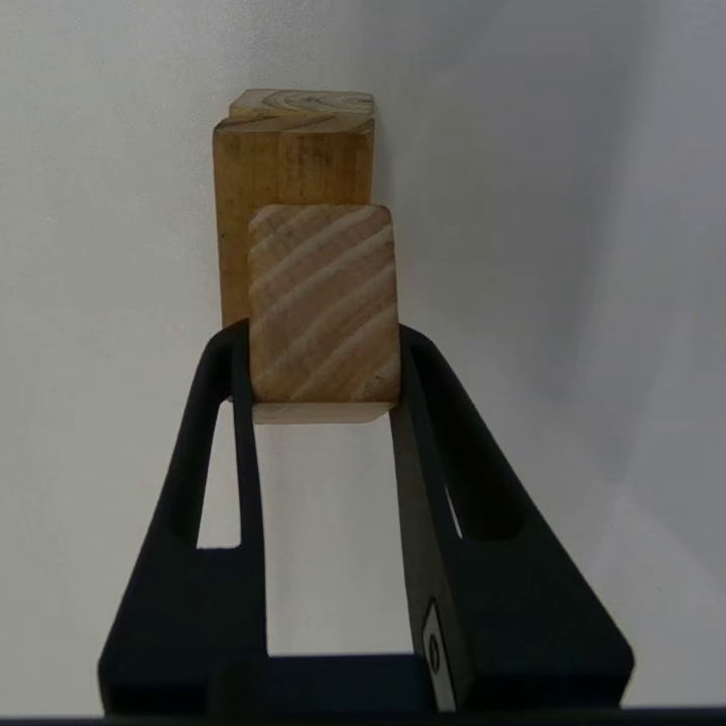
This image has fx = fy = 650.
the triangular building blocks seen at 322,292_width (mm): 22
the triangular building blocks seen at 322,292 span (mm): 32
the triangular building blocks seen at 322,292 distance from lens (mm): 100
